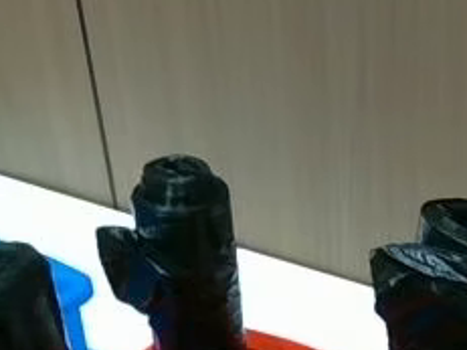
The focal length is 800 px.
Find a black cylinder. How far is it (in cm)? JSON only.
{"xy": [172, 268], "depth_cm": 30.3}
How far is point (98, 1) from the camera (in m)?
0.577
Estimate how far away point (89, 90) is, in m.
0.622
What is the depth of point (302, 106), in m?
0.510
